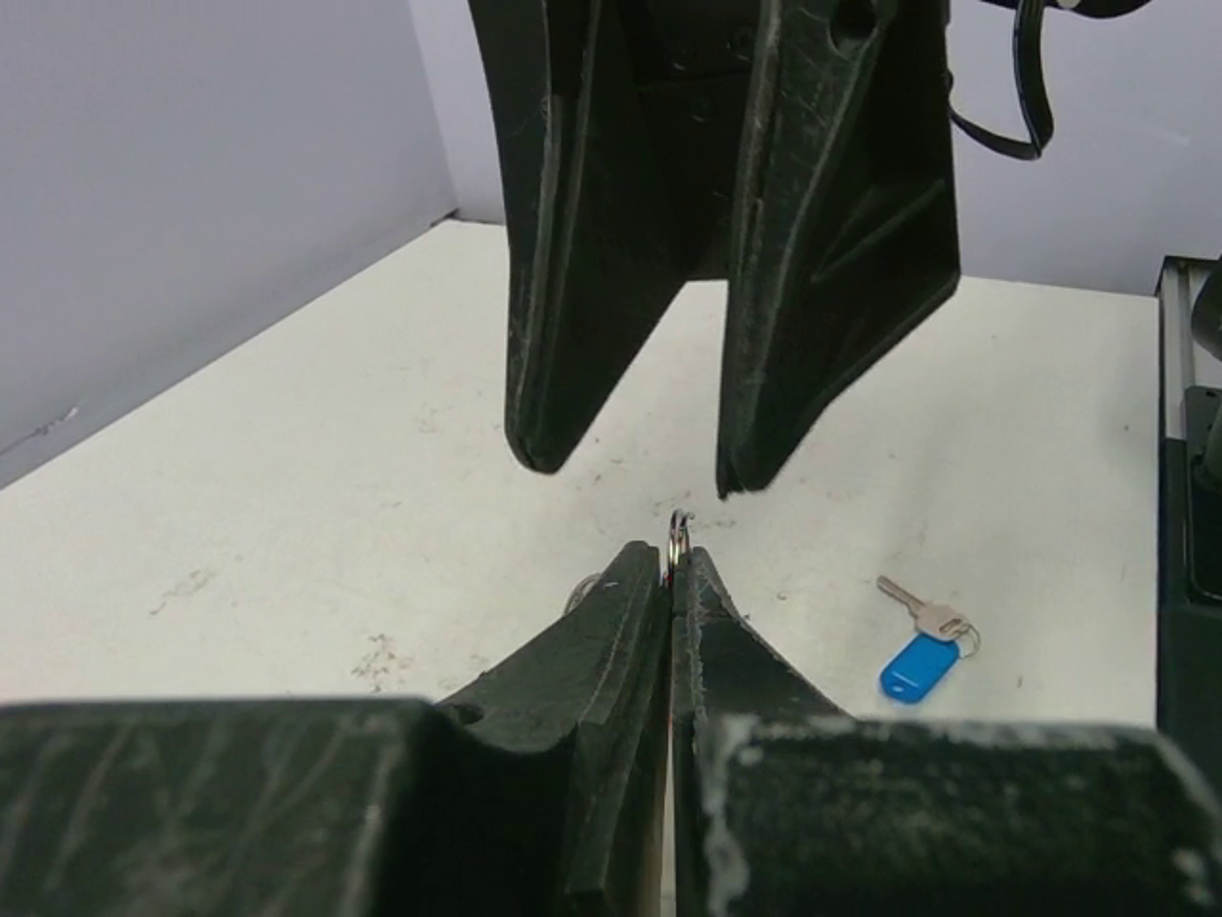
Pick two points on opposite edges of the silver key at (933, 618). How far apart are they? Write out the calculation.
Physical span ≈ 5.1 cm
Endpoints: (884, 593), (979, 642)
Span in pixels = √((979 - 884)² + (642 - 593)²) = 107 px
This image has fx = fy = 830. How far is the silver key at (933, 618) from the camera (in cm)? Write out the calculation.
Depth = focal length × physical span / span in pixels = 830 × 5.1 / 107 = 39.6 cm
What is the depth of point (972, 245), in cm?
74.9
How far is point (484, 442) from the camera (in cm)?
55.6
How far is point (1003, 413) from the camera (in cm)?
54.2
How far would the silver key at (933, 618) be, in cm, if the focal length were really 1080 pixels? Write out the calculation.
Depth = focal length × physical span / span in pixels = 1080 × 5.1 / 107 = 51.5 cm
